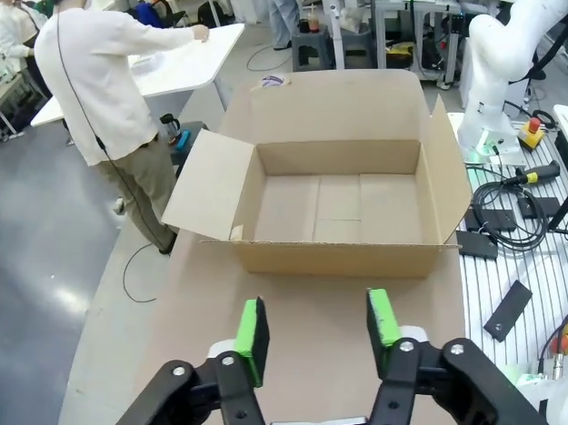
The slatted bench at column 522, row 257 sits 26.7in from the camera.
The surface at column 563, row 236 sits 26.6in from the camera.
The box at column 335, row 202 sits 27.6in from the camera.
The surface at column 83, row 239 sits 78.5in from the camera.
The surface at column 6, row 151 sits 127.6in from the camera.
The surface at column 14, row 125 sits 133.9in from the camera.
